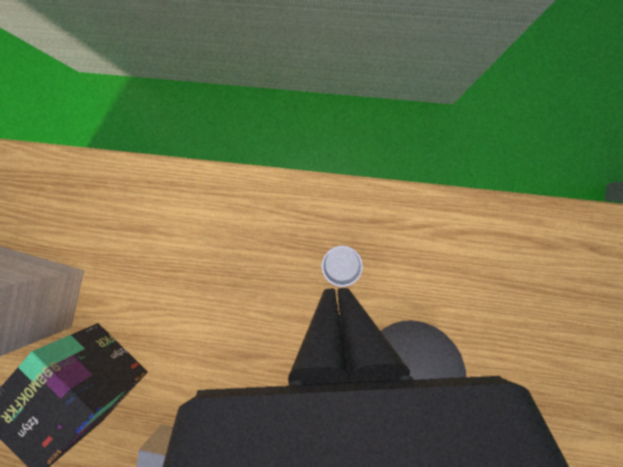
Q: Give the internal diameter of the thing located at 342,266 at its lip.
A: ~28 mm
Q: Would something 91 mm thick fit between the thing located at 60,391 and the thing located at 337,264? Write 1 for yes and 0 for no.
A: 1
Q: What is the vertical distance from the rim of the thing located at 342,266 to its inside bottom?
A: ~13 mm
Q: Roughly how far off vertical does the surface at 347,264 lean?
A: ~90°
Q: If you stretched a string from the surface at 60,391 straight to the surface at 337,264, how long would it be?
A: ~207 mm
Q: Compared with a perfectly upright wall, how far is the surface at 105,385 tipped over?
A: ~0°
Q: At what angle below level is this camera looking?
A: ~85°
